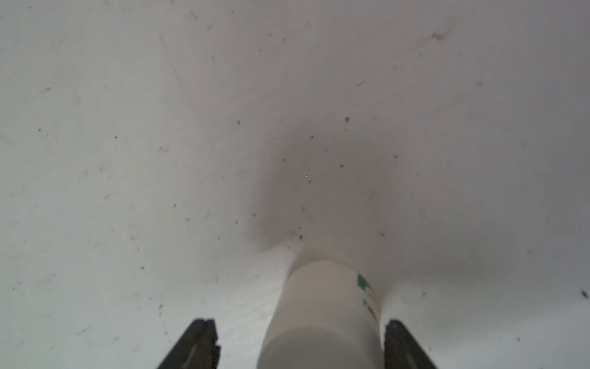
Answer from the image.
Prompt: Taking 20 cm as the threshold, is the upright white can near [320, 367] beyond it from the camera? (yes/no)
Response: No.

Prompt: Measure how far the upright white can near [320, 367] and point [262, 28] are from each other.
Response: Roughly 9.0 cm.

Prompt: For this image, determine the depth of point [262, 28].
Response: Close to 10.3 cm.

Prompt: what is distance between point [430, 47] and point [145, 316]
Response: approx 13.8 cm

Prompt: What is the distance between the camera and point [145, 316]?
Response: It's about 14.0 cm away.

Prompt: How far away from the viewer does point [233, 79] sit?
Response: Roughly 10.9 cm from the viewpoint.

